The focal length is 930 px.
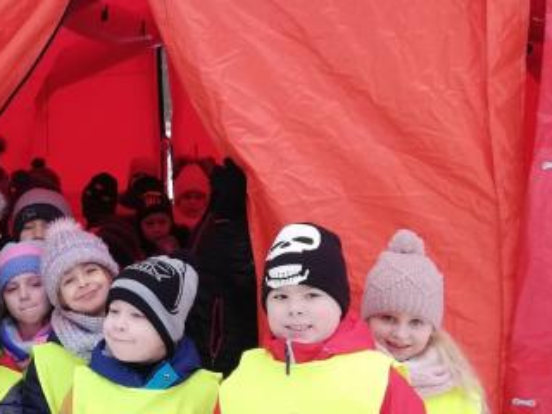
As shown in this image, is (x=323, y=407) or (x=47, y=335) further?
(x=47, y=335)

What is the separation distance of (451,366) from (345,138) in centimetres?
79

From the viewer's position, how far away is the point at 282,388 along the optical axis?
1834mm

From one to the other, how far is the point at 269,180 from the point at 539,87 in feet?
2.69

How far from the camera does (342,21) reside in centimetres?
266

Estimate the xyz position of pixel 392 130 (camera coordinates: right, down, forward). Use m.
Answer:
(0.32, -0.21, 2.69)

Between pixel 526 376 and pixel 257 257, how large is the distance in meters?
0.79

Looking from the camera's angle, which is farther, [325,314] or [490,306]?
[490,306]

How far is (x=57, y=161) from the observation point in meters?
5.68

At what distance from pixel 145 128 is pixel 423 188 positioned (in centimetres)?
346

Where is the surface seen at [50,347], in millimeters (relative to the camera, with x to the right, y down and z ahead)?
(-560, 352, 2257)

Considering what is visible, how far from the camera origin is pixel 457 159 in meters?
2.67

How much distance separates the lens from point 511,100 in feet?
8.78

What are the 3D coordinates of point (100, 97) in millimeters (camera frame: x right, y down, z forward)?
(-1108, -698, 5810)

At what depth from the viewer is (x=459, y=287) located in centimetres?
271

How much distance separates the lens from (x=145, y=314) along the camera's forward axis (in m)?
1.98

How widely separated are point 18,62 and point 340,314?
136 centimetres

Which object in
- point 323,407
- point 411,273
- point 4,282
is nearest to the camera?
point 323,407

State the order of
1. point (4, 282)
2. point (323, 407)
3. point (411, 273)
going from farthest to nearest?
point (4, 282) → point (411, 273) → point (323, 407)

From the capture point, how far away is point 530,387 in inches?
105

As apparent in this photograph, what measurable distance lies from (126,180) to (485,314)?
11.7ft

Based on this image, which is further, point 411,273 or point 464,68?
point 464,68

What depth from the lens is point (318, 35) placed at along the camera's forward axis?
105 inches
